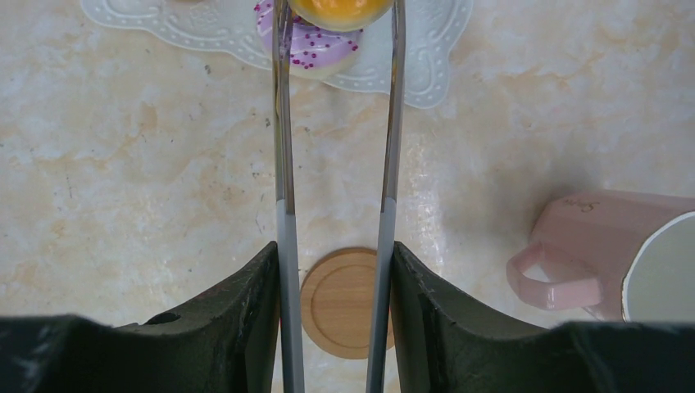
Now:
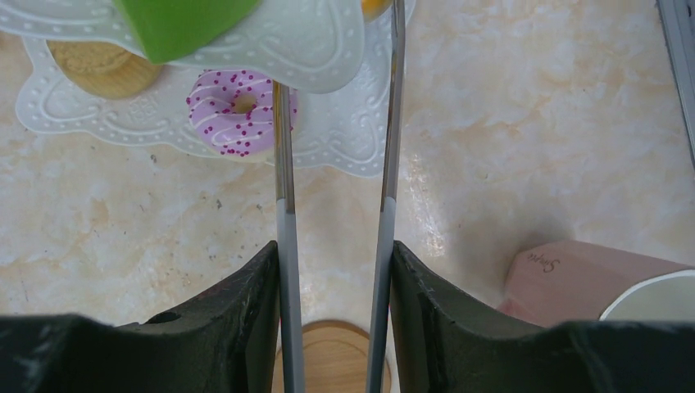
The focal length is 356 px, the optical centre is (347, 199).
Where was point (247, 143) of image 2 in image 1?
[314, 55]
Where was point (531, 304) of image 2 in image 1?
[565, 241]
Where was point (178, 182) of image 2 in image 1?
[229, 96]
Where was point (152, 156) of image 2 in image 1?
[207, 67]
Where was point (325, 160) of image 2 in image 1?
[381, 87]
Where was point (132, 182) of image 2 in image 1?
[184, 91]
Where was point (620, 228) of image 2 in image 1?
[648, 191]
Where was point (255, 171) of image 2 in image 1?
[307, 93]
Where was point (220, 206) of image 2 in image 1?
[268, 124]
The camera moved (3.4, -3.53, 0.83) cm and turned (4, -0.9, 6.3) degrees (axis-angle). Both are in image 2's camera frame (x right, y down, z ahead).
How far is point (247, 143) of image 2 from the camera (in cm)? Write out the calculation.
Match in image 1: (314, 55)
Lens distortion: small
Without the rotation = (314, 55) rotated by (-4, 0.9, -6.3) degrees = (307, 87)
Parallax in x = 307 - 247 = 60 px
Pixels from centre = 307 - 347 = -40 px
Depth = (focal length * move right - pixels from centre * move ahead) / parallax = (356 * 3.4 - (-40) * 0.83) / 60 = (1210.4 - (-33.2)) / 60 = 1243.6 / 60 = 20.7 cm
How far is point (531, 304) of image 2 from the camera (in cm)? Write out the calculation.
Match in image 1: (565, 241)
Lens distortion: small
Without the rotation = (565, 241) rotated by (-4, 0.9, -6.3) degrees = (579, 242)
Parallax in y = 242 - 304 = -62 px
Pixels from centre = 242 - 199 = 43 px
Depth = (focal length * move down - pixels from centre * move ahead) / parallax = (356 * (-3.53) - 43 * 0.83) / (-62) = (-1256.68 - 35.69) / (-62) = -1292.37 / (-62) = 20.8 cm
